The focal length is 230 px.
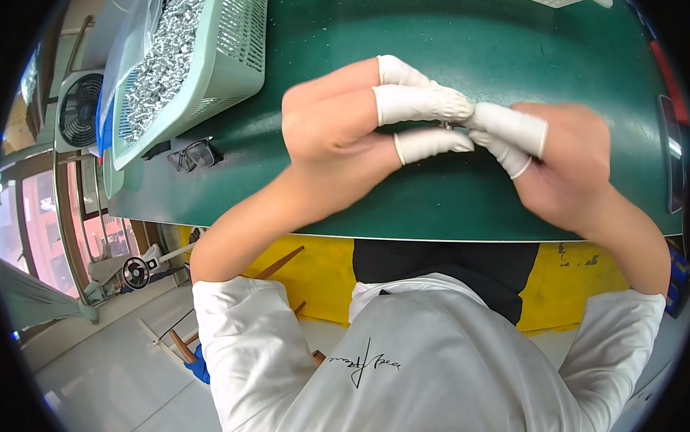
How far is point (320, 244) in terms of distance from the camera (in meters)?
1.260

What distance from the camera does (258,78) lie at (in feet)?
0.647

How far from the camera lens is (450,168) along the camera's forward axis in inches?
7.11

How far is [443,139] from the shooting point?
0.120 meters

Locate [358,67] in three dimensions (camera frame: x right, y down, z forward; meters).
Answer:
(0.006, -0.074, 0.098)

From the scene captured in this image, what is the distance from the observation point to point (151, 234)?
1.597 meters

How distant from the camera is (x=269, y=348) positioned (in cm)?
22.5

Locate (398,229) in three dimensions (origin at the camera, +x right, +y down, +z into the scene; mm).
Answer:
(49, 12, 209)

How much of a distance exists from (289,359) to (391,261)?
29.1cm

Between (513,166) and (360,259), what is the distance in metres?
0.428

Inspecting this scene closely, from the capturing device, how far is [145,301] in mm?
1475

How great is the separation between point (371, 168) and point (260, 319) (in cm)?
24.0

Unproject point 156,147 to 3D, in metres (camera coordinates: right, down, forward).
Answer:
(-0.367, -0.132, 0.323)

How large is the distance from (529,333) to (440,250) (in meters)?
1.262

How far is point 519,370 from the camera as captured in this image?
164mm

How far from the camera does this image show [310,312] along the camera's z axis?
142.4 centimetres
